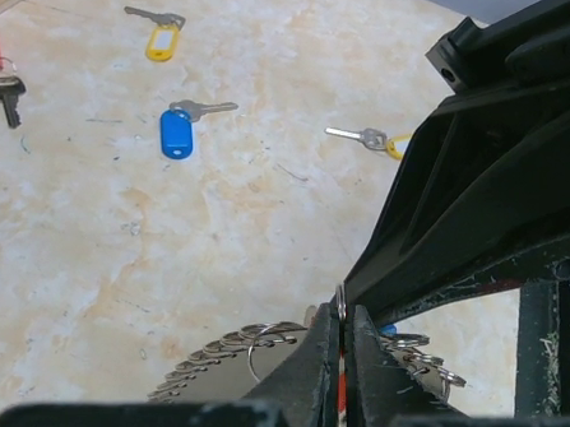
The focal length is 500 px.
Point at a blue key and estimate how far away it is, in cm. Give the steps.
Position in the image: (175, 123)
Edges: (160, 135), (191, 134)
Size in the image = sqrt((191 - 160)^2 + (135 - 134)^2) = 31 px
True size ≈ 2.2 cm
Distance = focal length * true size / size in the image = 500 * 2.2 / 31 = 35.5 cm
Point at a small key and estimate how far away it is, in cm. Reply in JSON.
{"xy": [8, 87], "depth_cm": 35.3}
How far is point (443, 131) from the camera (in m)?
0.170
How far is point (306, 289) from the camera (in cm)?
32.3
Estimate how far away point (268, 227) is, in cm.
34.3
